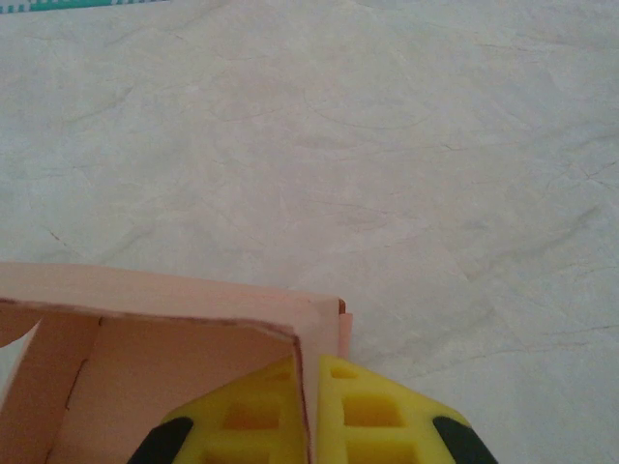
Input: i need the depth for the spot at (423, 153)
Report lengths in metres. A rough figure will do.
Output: 0.26 meters
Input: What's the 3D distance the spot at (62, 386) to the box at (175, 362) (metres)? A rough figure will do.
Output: 0.06 meters
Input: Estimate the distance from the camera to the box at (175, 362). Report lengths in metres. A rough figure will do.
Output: 0.21 meters
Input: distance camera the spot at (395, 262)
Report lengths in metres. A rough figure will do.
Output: 0.23 meters
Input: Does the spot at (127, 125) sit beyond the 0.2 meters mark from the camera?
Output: yep
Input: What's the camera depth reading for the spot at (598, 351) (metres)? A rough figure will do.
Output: 0.19 meters
